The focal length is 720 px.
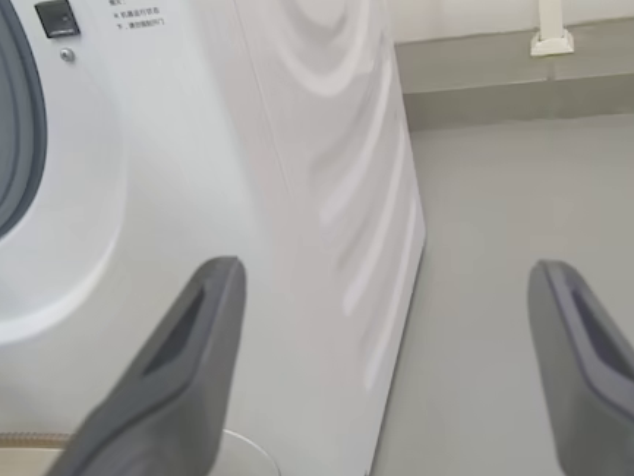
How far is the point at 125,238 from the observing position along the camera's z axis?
486 mm

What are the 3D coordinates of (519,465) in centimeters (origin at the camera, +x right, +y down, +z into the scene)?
(17.9, 20.2, 63.6)

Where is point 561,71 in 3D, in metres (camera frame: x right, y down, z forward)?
(0.399, -0.275, 1.152)

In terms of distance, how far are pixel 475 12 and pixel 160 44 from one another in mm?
1023

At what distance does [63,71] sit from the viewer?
450 millimetres

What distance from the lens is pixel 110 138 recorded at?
464 millimetres

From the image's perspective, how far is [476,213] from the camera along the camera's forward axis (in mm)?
986

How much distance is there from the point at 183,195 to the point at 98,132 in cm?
7.0

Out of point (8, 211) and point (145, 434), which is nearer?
point (145, 434)

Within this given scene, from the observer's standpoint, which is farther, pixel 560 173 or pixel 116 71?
pixel 560 173

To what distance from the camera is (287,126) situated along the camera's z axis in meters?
0.500

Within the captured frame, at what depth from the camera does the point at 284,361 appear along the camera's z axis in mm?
520

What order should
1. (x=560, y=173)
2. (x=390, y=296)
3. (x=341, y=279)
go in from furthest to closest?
(x=560, y=173) → (x=390, y=296) → (x=341, y=279)

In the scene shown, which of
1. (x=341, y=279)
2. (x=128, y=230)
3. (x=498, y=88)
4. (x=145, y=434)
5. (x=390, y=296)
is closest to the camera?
(x=145, y=434)

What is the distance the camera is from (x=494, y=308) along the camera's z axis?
0.816 m

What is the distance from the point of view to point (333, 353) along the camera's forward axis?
56.9 cm

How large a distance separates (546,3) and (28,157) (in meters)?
0.962

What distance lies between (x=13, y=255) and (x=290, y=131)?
23.1 centimetres

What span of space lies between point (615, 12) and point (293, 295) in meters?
1.070

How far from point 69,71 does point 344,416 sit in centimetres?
33.5

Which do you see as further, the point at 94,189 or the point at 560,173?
the point at 560,173

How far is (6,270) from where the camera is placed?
1.856 ft

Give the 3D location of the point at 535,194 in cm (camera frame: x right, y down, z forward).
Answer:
(30.4, -6.2, 99.0)
